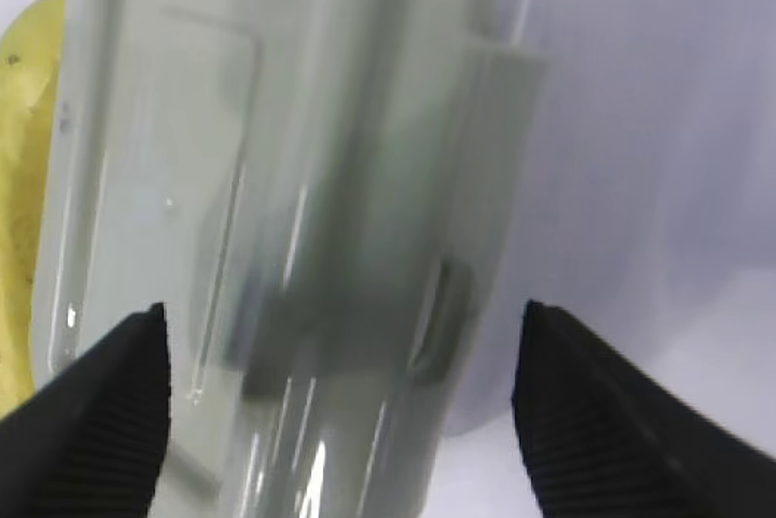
**Find the left/right offset of the yellow fruit at pixel (0, 191) relative to the tips of the gripper.**
Left: 0.105 metres

**Robot, how far forward along the approach axis is the yellow fruit at pixel (0, 191) from your fingertips?**
About 0.113 metres

